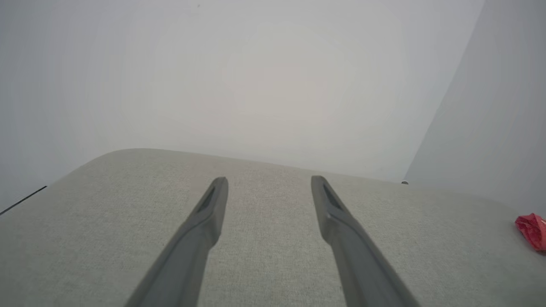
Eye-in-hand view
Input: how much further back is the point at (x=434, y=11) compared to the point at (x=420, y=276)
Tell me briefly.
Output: Depth difference is 0.279 metres.
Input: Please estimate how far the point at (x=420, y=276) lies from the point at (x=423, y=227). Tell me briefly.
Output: About 0.115 metres.
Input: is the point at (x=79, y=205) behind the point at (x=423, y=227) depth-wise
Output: No.
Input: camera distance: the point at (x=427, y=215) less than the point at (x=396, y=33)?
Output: Yes.
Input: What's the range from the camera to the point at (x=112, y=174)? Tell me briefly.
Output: 0.377 metres or so.
